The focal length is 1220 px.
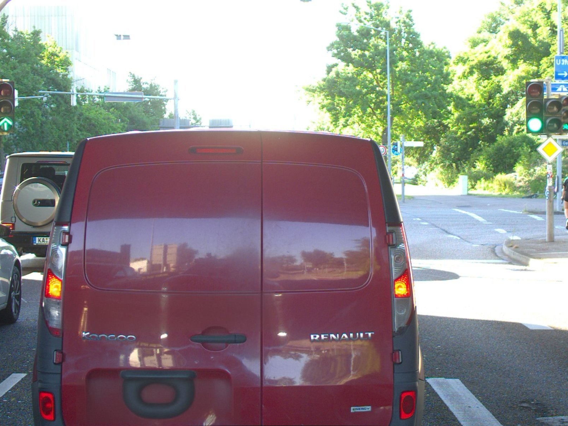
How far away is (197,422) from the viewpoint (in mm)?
5060

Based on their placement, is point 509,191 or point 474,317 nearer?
point 474,317

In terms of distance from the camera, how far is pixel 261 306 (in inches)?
201

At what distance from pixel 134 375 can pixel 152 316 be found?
0.87 ft

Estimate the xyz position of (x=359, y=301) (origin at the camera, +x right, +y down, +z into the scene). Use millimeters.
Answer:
(319, 369, 5127)

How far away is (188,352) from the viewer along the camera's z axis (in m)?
5.09

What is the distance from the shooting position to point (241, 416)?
200 inches

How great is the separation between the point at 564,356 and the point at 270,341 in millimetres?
6353

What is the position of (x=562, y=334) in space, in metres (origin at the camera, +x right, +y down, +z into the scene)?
(2.82, 1.22, 12.34)

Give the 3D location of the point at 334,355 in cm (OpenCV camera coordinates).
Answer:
(21, 59, 511)

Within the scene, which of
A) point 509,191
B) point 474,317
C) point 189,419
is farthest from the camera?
point 509,191

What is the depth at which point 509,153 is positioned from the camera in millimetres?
78552

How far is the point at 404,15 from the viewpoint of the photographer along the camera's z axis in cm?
7324

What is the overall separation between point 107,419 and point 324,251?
1.15 metres

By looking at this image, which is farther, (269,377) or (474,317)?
(474,317)

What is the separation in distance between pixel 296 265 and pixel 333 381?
0.51 m

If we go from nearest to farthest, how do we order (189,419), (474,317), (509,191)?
1. (189,419)
2. (474,317)
3. (509,191)

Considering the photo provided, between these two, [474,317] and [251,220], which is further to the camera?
[474,317]

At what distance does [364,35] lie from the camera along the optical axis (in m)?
72.6

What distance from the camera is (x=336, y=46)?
7624 cm

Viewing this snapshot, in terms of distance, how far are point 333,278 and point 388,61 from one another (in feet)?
218

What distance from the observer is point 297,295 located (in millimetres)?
5098

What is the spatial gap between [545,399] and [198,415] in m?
4.35
